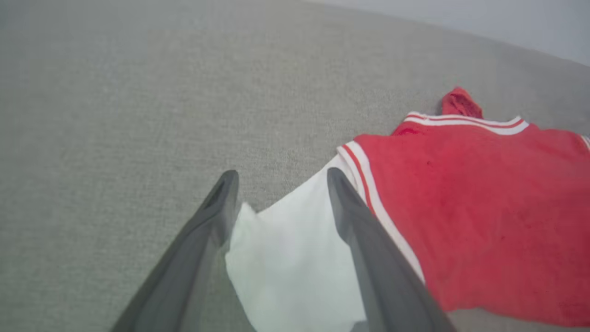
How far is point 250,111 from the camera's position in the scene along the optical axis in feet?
0.670

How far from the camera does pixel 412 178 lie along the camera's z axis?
17.3 centimetres

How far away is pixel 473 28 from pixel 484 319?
0.563 meters

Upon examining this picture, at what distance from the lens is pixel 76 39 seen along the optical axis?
9.15 inches

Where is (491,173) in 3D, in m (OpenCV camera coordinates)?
(0.149, 0.010, 0.165)

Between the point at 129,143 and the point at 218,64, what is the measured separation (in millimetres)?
114

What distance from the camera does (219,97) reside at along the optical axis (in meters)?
0.208

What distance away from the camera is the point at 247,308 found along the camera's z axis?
138 mm

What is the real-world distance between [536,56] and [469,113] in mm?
336

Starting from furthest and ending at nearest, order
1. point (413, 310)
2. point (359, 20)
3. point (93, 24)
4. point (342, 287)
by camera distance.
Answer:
point (359, 20)
point (93, 24)
point (342, 287)
point (413, 310)

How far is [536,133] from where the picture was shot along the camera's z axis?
22.7cm

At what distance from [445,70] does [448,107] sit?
9.7 centimetres

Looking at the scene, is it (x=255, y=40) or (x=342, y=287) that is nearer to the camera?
(x=342, y=287)

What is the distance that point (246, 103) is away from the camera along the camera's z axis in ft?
0.685

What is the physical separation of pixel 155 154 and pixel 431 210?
20.8 cm

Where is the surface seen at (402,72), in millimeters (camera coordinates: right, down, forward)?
(129, -103, 266)

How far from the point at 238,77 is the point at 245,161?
9.7 centimetres

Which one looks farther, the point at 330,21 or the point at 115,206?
the point at 330,21

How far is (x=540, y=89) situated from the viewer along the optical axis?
302 mm

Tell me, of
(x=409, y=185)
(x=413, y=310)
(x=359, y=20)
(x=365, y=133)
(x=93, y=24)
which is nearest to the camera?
(x=413, y=310)

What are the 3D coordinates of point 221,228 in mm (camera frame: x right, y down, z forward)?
(-26, 25, 82)

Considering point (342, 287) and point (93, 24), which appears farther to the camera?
point (93, 24)

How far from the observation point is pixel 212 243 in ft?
0.247
